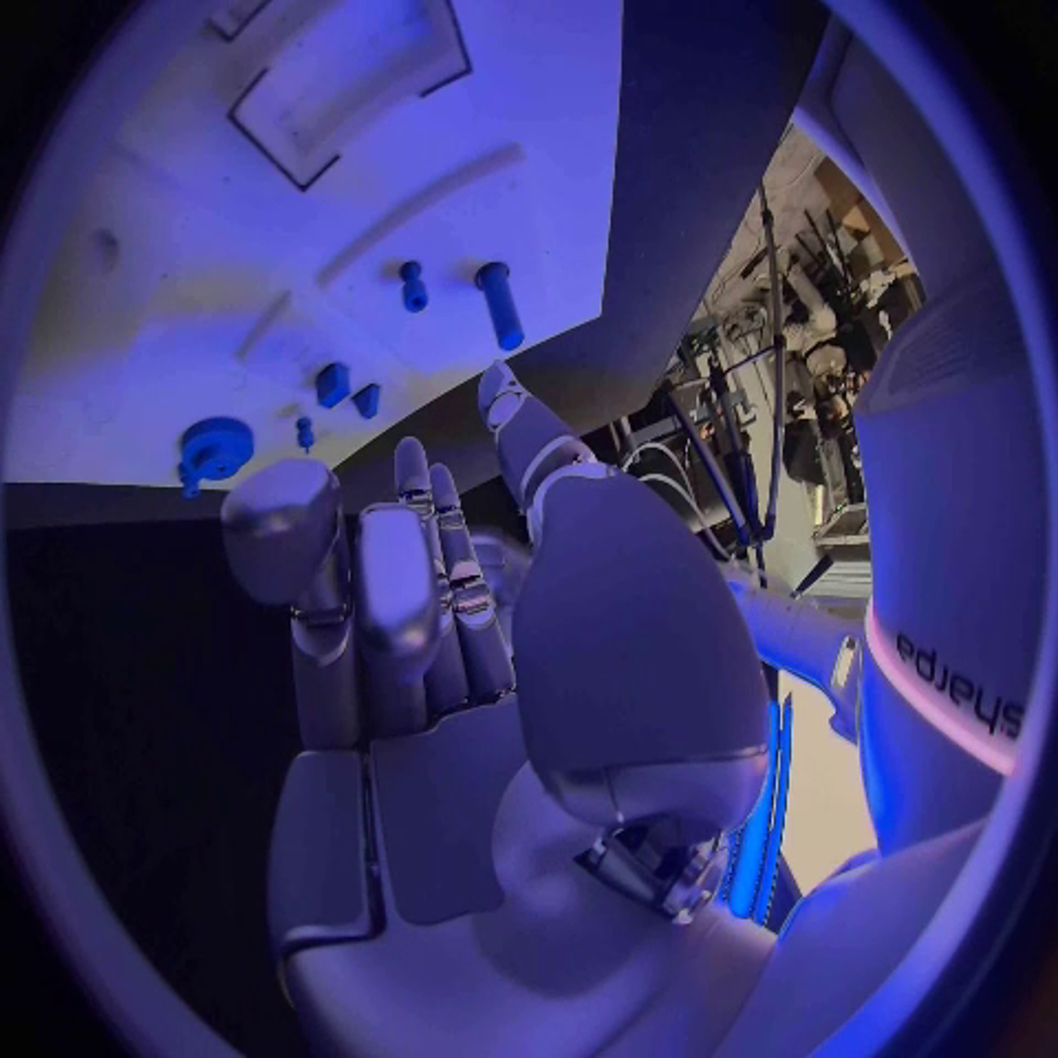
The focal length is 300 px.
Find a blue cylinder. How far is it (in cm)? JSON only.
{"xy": [490, 281], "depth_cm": 15.2}
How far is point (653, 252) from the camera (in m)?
0.19
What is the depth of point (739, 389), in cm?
107.1
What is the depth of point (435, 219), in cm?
11.0
